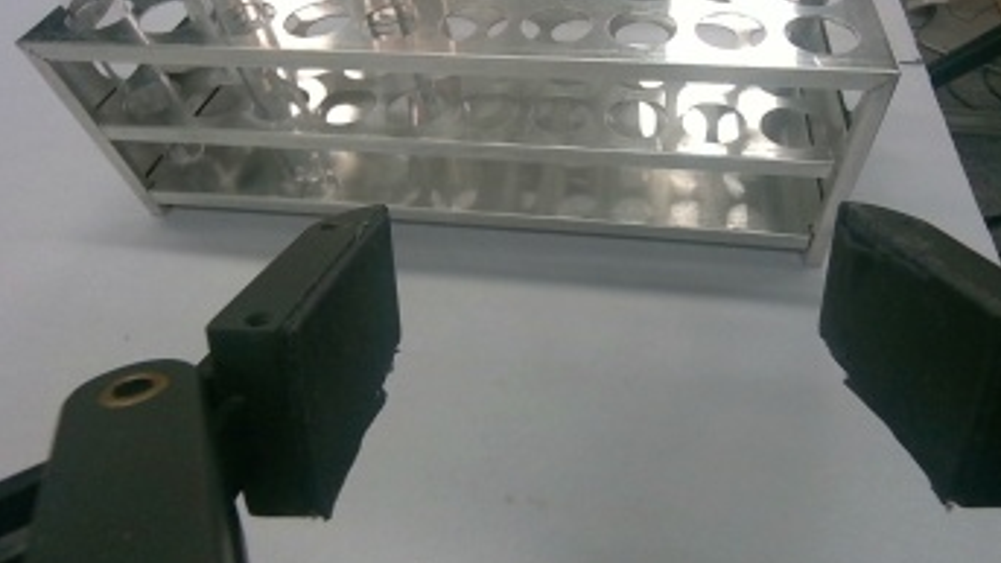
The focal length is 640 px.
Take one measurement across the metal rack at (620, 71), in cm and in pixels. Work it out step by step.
Real size ≈ 24.1 cm
Edges: (40, 24), (890, 88)
Size in the image = √((890 - 40)² + (88 - 24)²) = 852 px
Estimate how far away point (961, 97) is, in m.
1.374
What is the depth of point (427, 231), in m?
0.227
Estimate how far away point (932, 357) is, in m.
0.082
